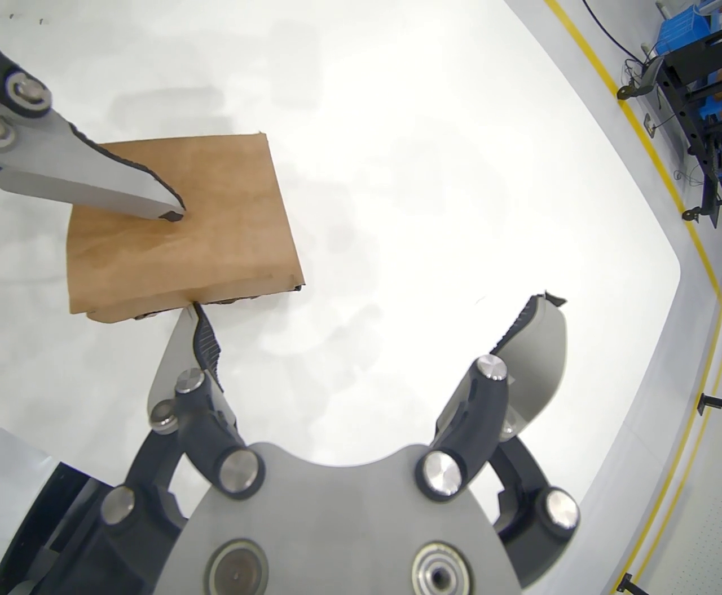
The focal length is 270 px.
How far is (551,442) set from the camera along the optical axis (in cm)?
32.6

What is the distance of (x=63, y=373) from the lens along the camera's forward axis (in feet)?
0.595

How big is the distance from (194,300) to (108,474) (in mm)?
194

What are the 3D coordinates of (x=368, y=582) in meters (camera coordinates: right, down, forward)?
(0.004, 0.047, 0.040)

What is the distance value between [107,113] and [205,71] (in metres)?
0.075

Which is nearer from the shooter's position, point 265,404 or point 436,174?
point 265,404

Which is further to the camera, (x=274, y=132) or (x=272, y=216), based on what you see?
(x=274, y=132)

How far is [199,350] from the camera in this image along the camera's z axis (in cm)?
10.2

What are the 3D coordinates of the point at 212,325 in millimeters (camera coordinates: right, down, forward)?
(-103, 28, 208)

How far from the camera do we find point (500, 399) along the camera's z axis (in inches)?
2.86

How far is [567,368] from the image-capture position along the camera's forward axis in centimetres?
32.5

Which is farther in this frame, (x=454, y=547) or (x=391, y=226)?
(x=391, y=226)

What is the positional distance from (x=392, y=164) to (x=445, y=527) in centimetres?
25.0

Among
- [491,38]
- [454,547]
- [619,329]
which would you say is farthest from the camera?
[619,329]

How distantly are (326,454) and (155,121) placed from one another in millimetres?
301

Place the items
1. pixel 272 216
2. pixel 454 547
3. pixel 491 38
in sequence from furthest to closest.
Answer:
pixel 491 38 > pixel 272 216 > pixel 454 547

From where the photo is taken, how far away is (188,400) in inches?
3.12

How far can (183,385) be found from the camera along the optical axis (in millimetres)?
83

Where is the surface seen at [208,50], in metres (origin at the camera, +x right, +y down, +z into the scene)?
(-0.104, -0.181, 0.193)

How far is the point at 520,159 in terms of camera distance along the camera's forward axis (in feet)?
0.924

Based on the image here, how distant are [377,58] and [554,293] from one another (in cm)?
31.8

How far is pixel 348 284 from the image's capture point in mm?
236

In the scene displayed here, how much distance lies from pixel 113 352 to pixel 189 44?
0.773ft
